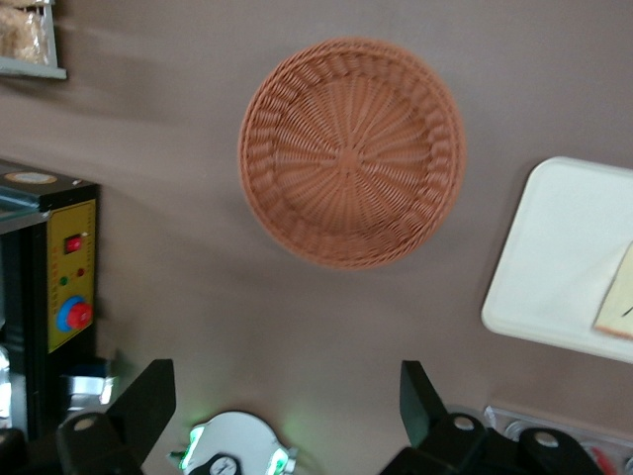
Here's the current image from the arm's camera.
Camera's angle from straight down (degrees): 18°
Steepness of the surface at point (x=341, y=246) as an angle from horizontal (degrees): 50°
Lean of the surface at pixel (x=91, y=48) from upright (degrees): 90°
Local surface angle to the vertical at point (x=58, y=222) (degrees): 1°
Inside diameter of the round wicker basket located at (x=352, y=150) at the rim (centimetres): 27.6 centimeters
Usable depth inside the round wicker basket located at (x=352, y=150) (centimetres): 4.8 centimeters
